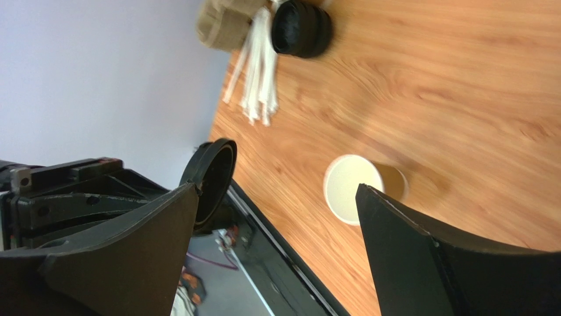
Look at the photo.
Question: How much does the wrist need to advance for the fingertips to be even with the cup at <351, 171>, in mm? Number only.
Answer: 151

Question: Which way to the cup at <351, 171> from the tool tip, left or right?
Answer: right

